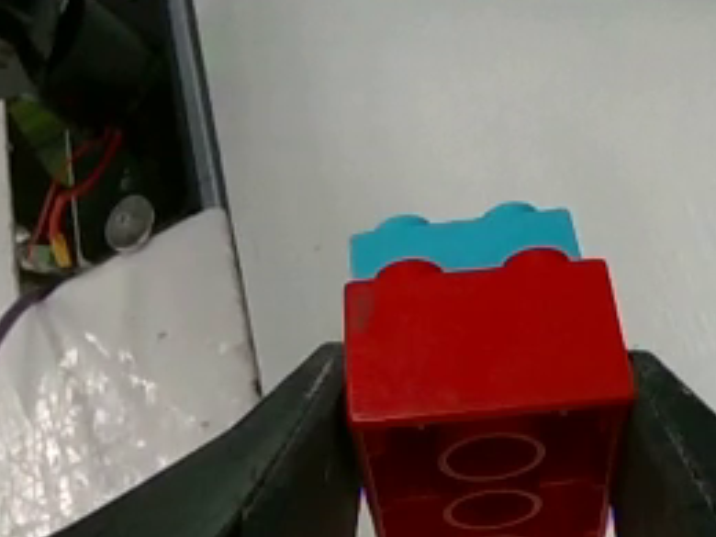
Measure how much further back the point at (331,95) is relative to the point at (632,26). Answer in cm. 7.3 cm
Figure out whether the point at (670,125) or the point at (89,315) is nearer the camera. the point at (670,125)
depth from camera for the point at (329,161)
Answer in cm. 51.4 cm
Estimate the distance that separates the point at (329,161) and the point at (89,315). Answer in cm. 14.6 cm
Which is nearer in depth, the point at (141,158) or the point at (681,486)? the point at (681,486)
